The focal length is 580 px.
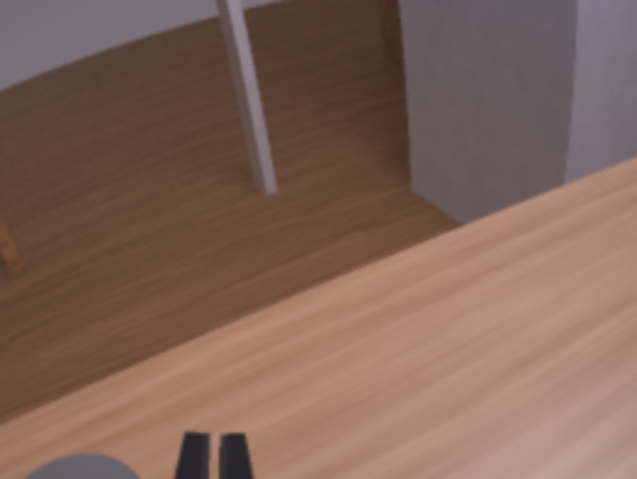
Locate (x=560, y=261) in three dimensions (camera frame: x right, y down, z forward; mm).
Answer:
(118, 6, 267)

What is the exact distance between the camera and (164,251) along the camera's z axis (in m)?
1.511

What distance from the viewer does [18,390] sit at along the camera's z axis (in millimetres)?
1118

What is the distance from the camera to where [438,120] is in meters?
1.406

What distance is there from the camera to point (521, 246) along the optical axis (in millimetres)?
279

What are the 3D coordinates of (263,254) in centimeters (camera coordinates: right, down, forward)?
(-13.7, 3.7, 144.6)

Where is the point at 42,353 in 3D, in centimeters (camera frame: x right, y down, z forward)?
(-64.3, 25.1, 121.4)

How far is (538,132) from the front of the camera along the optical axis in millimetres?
1121

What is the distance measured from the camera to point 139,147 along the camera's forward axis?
218.1cm

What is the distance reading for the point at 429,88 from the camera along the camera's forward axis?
1.391 m

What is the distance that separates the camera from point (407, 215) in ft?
5.044

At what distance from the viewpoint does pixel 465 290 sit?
0.254 m
